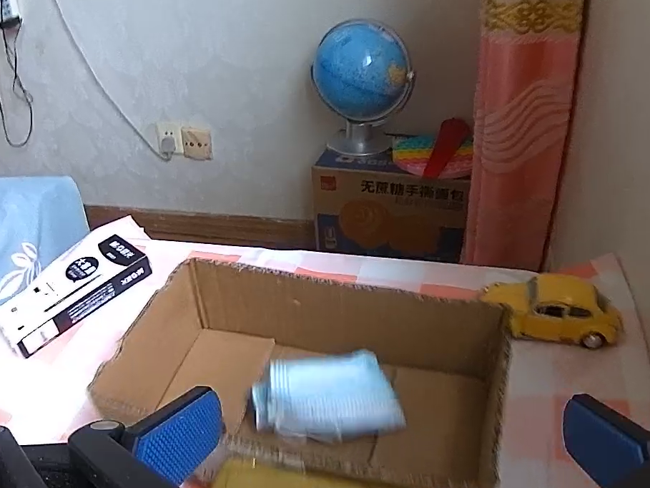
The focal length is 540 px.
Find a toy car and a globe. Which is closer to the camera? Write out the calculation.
Toy car: at (557, 309), depth ≈ 39.3 cm
Globe: at (362, 69), depth ≈ 98.0 cm
Depths: 39.3 < 98.0
Answer: toy car
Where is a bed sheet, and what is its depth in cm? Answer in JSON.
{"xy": [17, 225], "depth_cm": 72.6}
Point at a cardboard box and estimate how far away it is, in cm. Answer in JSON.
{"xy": [216, 322], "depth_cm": 39.0}
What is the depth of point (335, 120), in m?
1.255
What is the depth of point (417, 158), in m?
1.086
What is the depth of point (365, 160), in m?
1.097
